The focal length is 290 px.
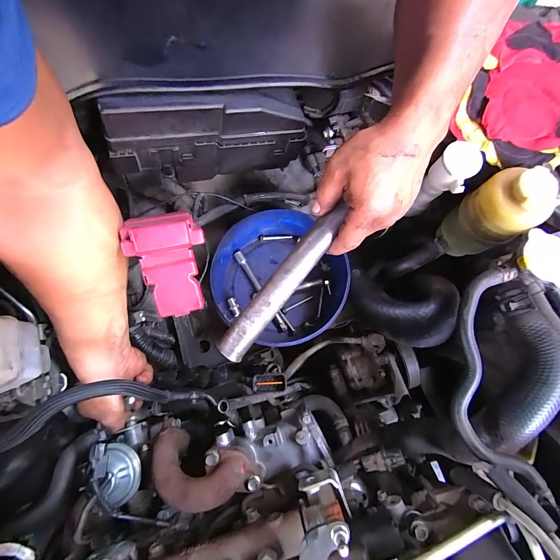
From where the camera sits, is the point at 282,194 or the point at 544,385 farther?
the point at 282,194

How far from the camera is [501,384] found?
12.85 inches

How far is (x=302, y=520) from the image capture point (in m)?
0.271

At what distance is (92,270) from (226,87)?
22.9 centimetres

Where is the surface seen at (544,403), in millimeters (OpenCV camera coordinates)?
(252, 118, 281)

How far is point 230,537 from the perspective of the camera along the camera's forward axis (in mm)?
276

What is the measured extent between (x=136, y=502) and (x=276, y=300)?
14.66 inches

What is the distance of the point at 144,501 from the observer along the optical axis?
1.400 ft

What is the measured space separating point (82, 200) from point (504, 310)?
435 mm

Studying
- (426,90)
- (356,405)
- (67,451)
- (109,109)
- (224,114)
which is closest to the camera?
(426,90)

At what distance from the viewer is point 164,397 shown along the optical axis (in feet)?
1.319

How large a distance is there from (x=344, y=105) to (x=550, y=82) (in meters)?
0.245

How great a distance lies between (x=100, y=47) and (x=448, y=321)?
514 millimetres

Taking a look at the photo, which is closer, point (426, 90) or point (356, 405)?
point (426, 90)

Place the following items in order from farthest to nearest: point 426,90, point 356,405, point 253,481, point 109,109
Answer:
point 356,405
point 253,481
point 109,109
point 426,90

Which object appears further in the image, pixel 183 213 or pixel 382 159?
pixel 183 213

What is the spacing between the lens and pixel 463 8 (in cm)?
23.5

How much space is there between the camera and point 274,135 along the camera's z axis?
346mm

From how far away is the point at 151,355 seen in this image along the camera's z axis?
1.455ft

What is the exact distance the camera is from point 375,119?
449 millimetres

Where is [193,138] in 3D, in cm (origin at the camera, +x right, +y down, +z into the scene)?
(-9.4, -15.4, 32.1)

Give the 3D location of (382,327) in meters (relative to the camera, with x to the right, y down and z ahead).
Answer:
(0.154, 0.072, 0.444)

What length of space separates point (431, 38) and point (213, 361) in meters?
0.461
